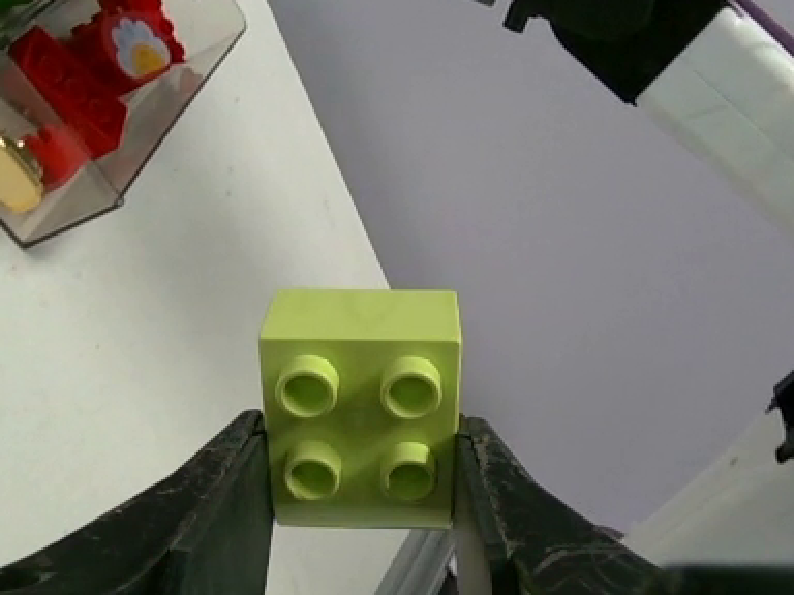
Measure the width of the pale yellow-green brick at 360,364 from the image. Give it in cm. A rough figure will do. 3
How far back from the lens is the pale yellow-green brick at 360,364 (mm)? 131
